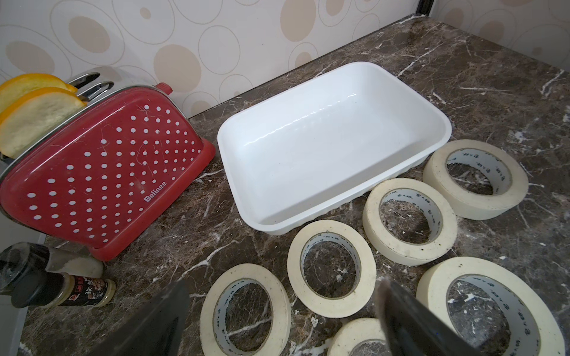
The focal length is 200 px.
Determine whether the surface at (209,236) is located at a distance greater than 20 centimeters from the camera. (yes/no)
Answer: Yes
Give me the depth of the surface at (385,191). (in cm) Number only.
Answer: 30
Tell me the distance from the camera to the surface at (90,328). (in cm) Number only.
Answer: 31
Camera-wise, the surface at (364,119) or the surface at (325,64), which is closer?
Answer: surface at (364,119)
